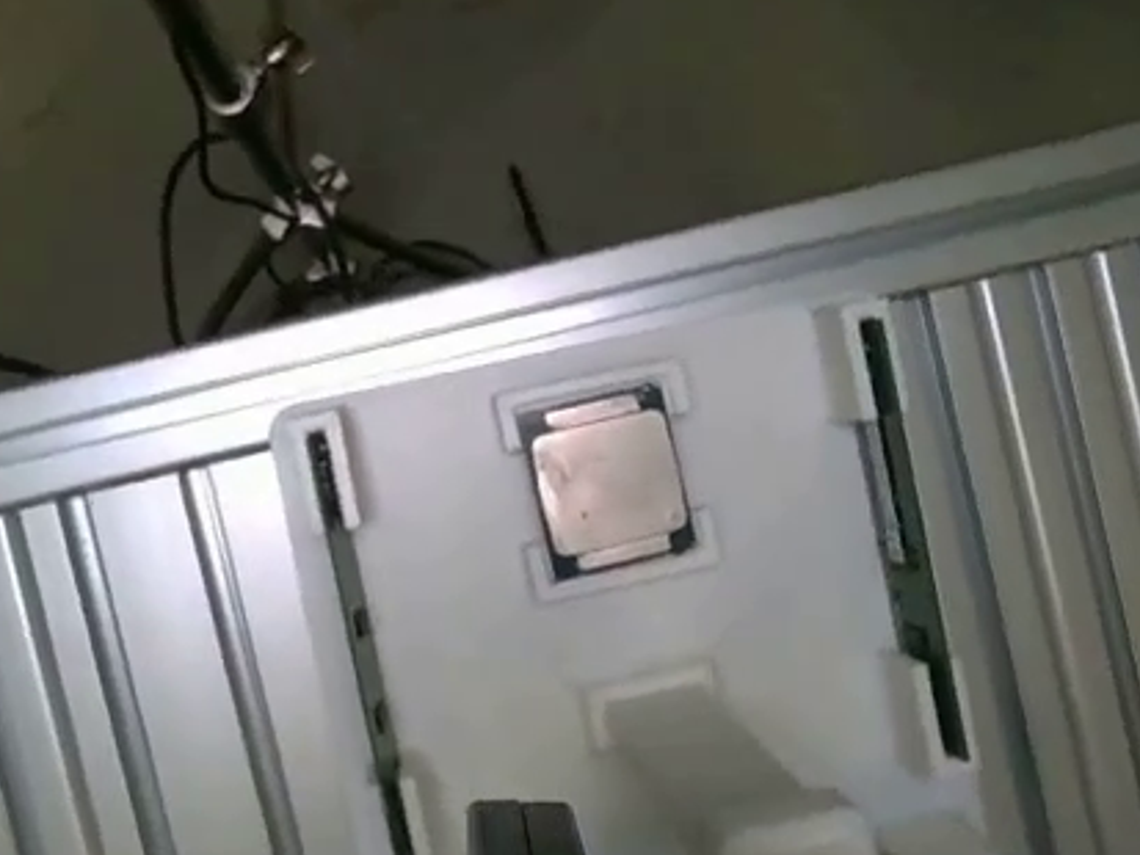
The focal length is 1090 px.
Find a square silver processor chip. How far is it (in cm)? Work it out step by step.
Pixel: (614, 500)
Edge pixels: (589, 401), (626, 562)
Apparent span = √((626 - 589)² + (562 - 401)²) = 165 px
True span ≈ 5.0 cm
Depth = focal length · true span / apparent span = 1090 · 5.0 / 165 = 33.0 cm
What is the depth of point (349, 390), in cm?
34.5
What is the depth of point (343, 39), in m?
1.201
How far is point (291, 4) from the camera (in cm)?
120.2
